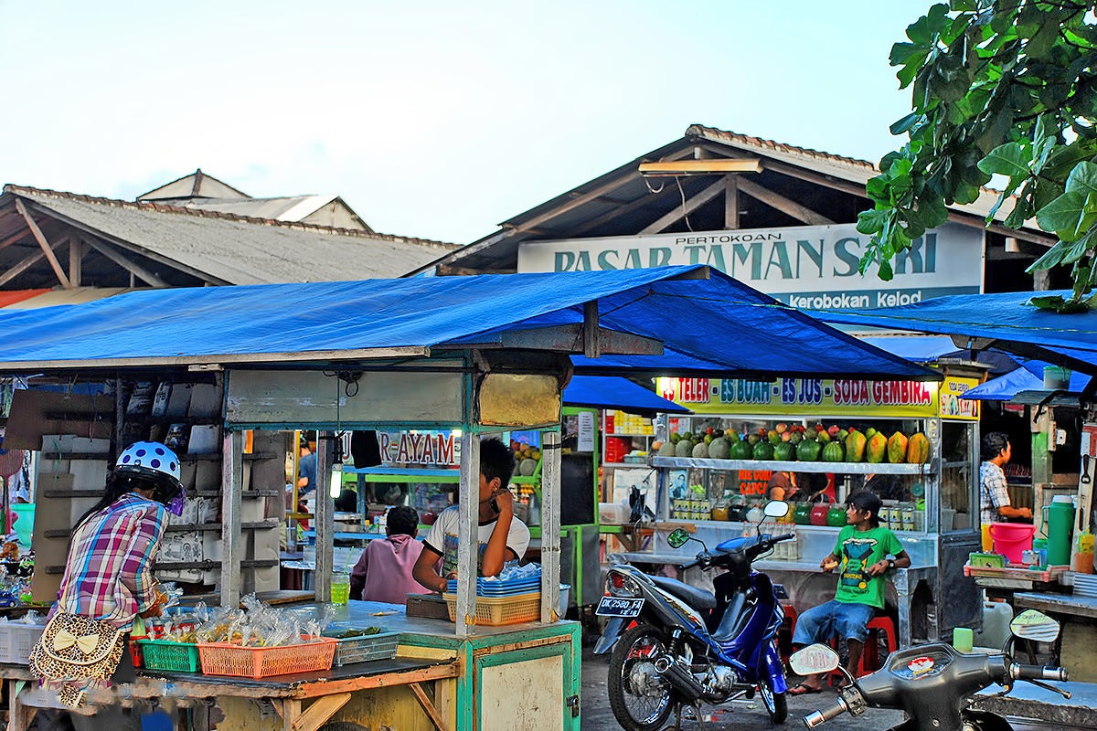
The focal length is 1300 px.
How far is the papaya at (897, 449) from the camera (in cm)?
987.5
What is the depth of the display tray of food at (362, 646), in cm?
579.3
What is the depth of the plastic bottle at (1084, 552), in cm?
734.0
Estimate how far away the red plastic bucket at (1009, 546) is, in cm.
837.5
